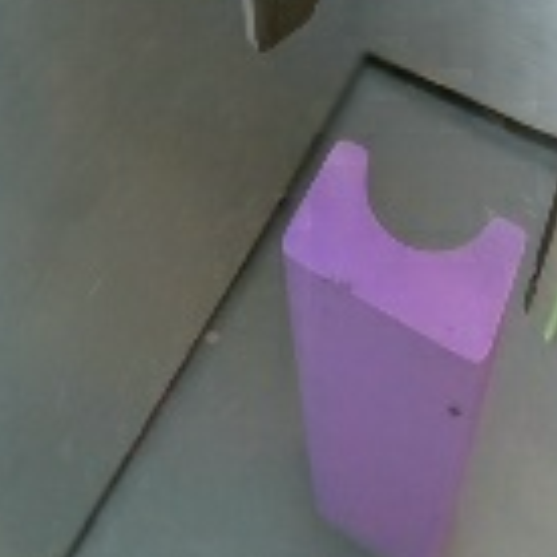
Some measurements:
### Estimate the camera's range to the spot at (332, 349).
19 centimetres

### distance from camera to the spot at (78, 167)?
30 centimetres

### Please tell me the depth of the spot at (300, 131) as seen from the camera.
38 centimetres

### Which is more close to camera, the spot at (54, 38) or the spot at (332, 228)?
the spot at (332, 228)

### Compute the depth of the spot at (494, 462) in camera coordinates.
29 centimetres

